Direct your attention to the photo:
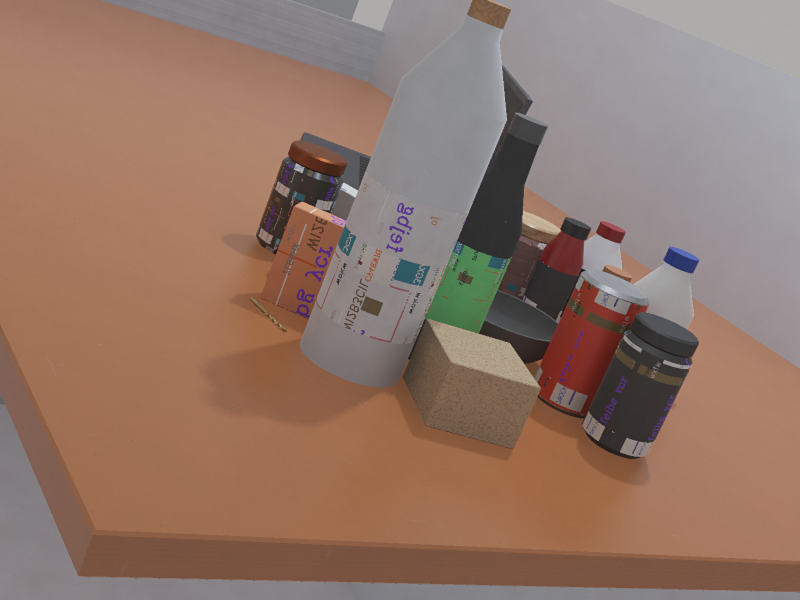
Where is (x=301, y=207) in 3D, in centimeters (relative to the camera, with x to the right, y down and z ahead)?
(-8.5, -8.0, 104.8)

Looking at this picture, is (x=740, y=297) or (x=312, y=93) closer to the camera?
(x=740, y=297)

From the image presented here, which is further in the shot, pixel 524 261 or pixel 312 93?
pixel 312 93

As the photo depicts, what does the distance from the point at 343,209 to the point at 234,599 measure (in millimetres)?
1175

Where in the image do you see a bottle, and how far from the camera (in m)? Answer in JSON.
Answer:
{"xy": [558, 269], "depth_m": 1.267}

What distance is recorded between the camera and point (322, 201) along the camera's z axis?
3.907ft

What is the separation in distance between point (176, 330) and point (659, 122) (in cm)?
116.4

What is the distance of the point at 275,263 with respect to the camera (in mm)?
1060

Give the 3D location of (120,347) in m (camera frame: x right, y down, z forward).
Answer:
(-0.198, 0.034, 0.863)

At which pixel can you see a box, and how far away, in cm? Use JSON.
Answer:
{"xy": [470, 384], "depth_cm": 93.4}

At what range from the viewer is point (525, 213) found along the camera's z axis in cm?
135.1

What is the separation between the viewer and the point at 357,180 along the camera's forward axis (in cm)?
160.9

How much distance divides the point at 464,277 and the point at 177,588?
1.336 meters

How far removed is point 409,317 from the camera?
3.158 ft

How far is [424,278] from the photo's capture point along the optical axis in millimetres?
952

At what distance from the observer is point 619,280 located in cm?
110.0

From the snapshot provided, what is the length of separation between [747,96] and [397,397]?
1006 mm

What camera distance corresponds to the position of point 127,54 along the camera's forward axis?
1886 millimetres

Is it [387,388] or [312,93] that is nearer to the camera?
[387,388]
